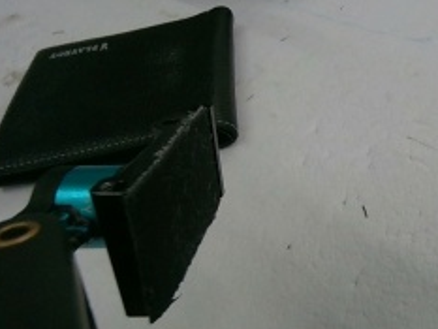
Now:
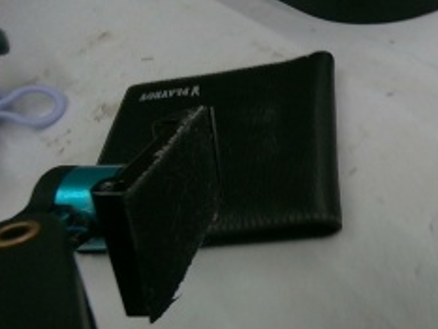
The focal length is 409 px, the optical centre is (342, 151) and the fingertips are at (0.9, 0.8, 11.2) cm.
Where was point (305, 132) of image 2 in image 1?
[204, 66]
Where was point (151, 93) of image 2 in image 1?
[61, 52]
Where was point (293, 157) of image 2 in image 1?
[194, 84]
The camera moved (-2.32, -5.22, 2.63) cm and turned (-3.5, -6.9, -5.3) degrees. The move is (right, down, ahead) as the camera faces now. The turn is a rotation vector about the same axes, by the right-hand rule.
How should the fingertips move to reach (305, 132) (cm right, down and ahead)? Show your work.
Same point in image 1: (204, 66)
Lens distortion: small
With the camera's turn undone = (204, 66) rotated by (3.5, 6.9, 5.3) degrees = (265, 33)
Parallax in y = 33 − 132 = -99 px
Pixels from centre = 33 − 151 = -118 px
Depth = (focal length × move down − pixels from centre × move ahead) / parallax = (409 × (-5.22) − (-118) × 2.63) / (-99) = (-2134.98 − (-310.34)) / (-99) = -1824.64 / (-99) = 18.4 cm
Right of the camera = (x − centre x) × depth / focal length = (305 − 342) × 18.4 / 409 = -1.7 cm
Down from the camera = (y − centre y) × depth / focal length = (132 − 151) × 18.4 / 409 = -0.9 cm
From the fingertips = (right, down, depth) − fingertips = (-1.7, -0.9, 18.4) − (0.9, 0.8, 11.2) = (-2.6, -1.7, 7.2) cm
Between the fingers? no
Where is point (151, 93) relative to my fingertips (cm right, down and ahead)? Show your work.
Same point in image 1: (61, 52)
Lens distortion: small
With the camera's turn undone = (61, 52) rotated by (3.5, 6.9, 5.3) degrees = (135, 11)
Parallax in y = 11 − 93 = -82 px
Pixels from centre = 11 − 151 = -140 px
Depth = (focal length × move down − pixels from centre × move ahead) / parallax = (409 × (-5.22) − (-140) × 2.63) / (-82) = (-2134.98 − (-368.2)) / (-82) = -1766.78 / (-82) = 21.5 cm
Right of the camera = (x − centre x) × depth / focal length = (151 − 342) × 21.5 / 409 = -10.0 cm
Down from the camera = (y − centre y) × depth / focal length = (93 − 151) × 21.5 / 409 = -3.0 cm
From the fingertips = (right, down, depth) − fingertips = (-10.0, -3.0, 21.5) − (0.9, 0.8, 11.2) = (-10.9, -3.8, 10.3) cm
Between the fingers? no
